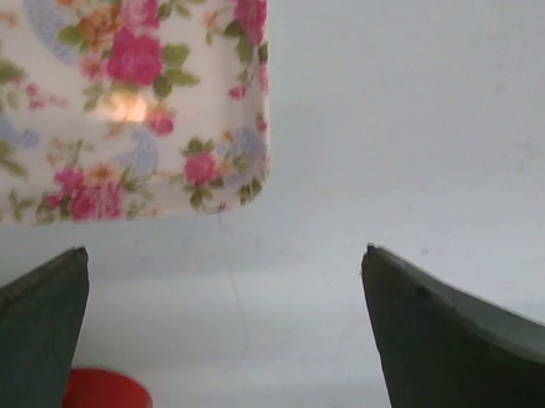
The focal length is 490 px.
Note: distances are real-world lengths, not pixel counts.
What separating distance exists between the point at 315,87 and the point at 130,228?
0.122m

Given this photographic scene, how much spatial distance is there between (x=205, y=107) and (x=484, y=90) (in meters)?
0.126

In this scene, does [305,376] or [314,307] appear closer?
[314,307]

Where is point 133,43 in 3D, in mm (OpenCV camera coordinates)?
(-57, -66, 194)

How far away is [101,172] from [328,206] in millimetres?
117

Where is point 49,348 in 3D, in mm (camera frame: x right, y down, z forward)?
(-54, 35, 113)

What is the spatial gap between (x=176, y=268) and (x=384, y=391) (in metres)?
0.202

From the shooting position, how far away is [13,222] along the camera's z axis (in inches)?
9.02

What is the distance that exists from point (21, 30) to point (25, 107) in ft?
0.114

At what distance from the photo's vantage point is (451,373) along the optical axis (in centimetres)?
9.3

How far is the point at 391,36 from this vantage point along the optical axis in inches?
8.13

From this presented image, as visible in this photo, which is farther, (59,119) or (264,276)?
(264,276)

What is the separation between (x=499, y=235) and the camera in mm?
285

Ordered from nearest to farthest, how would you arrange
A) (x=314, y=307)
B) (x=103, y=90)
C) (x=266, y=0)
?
(x=266, y=0), (x=103, y=90), (x=314, y=307)

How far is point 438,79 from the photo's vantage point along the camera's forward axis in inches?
8.69

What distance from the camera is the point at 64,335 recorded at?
124 millimetres

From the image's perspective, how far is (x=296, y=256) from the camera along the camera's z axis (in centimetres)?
28.1

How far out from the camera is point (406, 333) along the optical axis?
0.378 ft

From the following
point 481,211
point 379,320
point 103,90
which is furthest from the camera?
point 481,211

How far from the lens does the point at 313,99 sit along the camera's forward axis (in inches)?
8.68

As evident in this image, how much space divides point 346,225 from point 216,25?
12.9 cm

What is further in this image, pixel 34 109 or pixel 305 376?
pixel 305 376

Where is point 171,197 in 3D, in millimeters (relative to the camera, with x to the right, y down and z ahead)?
(-49, -3, 235)
